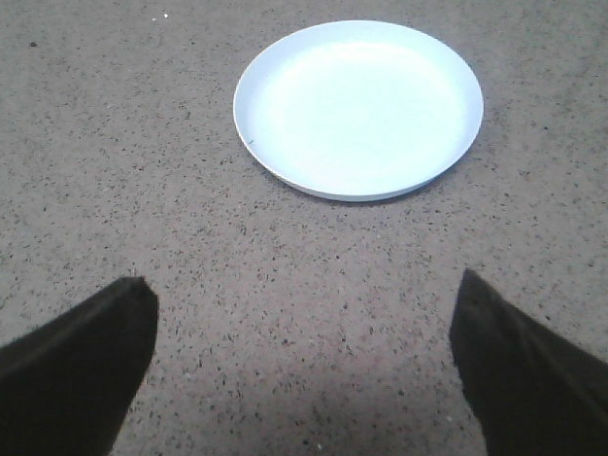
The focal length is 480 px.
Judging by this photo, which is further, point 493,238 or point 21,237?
point 21,237

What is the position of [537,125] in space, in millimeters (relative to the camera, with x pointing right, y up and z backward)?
(173, 75, -351)

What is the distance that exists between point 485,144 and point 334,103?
0.118 m

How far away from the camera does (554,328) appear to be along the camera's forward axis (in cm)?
27.0

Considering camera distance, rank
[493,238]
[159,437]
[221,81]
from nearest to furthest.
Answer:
[159,437] < [493,238] < [221,81]

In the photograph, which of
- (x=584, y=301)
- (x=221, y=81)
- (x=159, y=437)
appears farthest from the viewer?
(x=221, y=81)

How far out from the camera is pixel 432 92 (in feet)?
1.225

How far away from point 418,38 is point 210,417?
0.320 meters

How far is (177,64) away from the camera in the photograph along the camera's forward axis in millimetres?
415

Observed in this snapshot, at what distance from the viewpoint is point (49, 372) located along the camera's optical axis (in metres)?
0.076

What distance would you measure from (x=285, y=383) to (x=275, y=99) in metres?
0.221

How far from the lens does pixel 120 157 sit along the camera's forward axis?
1.181 ft

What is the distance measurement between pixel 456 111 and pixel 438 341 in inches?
6.98

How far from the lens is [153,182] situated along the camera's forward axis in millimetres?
345

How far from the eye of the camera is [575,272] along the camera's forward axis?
0.940 feet

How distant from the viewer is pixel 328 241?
1.014 ft

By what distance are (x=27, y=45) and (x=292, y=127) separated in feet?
0.919

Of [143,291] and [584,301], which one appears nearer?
[143,291]

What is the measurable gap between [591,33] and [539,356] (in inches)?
16.84

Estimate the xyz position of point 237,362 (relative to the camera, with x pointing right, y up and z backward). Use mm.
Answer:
(-37, -75, -271)

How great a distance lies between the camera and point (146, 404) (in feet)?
0.862

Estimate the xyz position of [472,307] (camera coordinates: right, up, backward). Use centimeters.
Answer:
(3.5, -1.6, -10.0)

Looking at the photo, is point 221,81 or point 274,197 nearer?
point 274,197
